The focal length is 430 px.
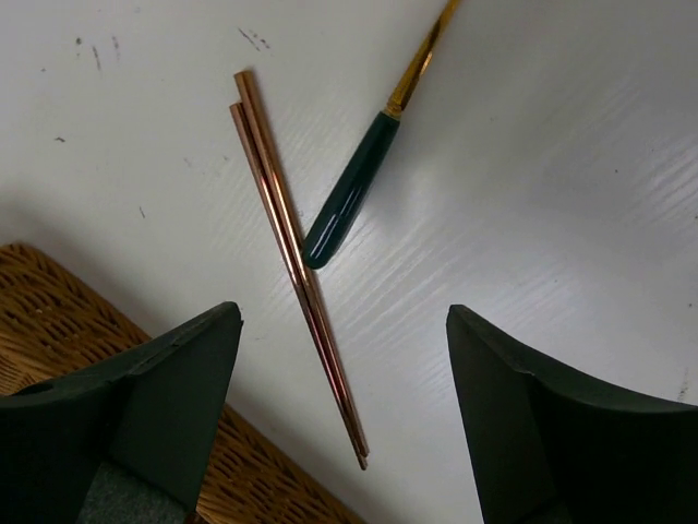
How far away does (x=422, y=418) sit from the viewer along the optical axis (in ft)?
0.816

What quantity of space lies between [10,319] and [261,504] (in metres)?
0.175

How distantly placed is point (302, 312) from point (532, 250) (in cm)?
12.5

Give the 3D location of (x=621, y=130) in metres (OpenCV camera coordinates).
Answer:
(0.103, -0.051, 0.167)

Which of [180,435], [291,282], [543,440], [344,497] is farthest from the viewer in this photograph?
[344,497]

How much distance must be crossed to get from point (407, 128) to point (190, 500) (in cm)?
15.7

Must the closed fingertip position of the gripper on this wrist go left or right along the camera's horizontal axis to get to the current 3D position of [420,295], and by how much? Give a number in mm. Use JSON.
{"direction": "right", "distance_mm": 37}

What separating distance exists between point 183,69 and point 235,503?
23.5 centimetres

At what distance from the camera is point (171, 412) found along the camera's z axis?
96 millimetres

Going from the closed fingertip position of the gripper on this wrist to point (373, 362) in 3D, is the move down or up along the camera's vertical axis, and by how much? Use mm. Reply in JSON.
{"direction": "down", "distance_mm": 40}

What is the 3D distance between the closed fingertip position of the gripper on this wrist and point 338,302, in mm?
83

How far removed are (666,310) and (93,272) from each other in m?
0.318

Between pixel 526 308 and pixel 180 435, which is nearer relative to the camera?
pixel 180 435

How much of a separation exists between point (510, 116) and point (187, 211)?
0.171 metres

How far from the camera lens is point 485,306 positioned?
0.211 metres

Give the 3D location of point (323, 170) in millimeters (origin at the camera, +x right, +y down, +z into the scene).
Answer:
(-17, -42, 205)

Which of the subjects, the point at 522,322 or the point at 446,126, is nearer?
the point at 446,126

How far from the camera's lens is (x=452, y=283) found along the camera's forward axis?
0.211 meters

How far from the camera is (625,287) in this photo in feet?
0.624

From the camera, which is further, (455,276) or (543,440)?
(455,276)

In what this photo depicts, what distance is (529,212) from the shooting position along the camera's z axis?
0.617ft

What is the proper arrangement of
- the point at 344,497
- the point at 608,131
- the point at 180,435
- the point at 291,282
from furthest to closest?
the point at 344,497 → the point at 291,282 → the point at 608,131 → the point at 180,435

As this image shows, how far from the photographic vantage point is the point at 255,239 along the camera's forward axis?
0.755ft

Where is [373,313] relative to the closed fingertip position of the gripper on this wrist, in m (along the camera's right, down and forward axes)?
(0.014, 0.010, 0.080)

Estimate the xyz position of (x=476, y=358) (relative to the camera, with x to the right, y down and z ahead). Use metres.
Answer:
(0.031, 0.026, 0.112)

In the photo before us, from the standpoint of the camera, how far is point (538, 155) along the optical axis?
17.8 cm

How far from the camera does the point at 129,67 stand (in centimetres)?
21.0
